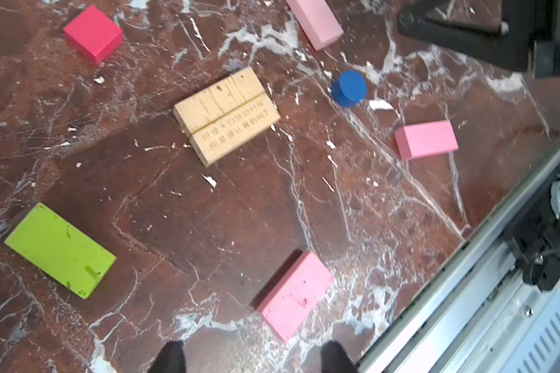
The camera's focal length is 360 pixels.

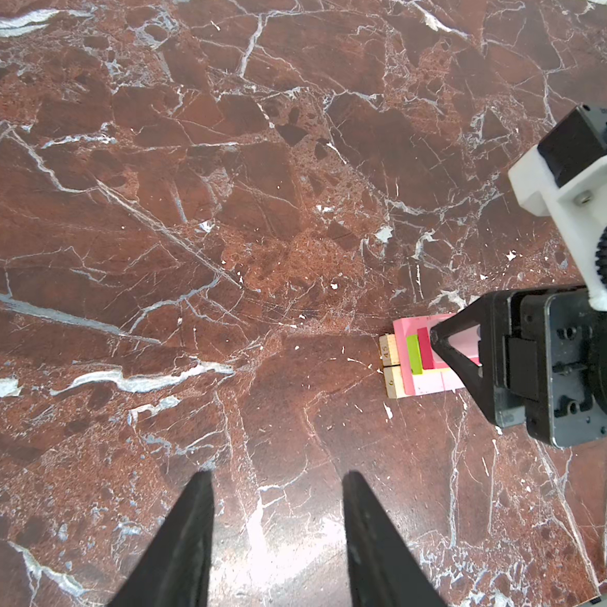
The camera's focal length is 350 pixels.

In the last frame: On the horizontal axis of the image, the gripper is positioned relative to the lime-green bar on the left.
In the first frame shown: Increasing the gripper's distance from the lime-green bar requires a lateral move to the right.
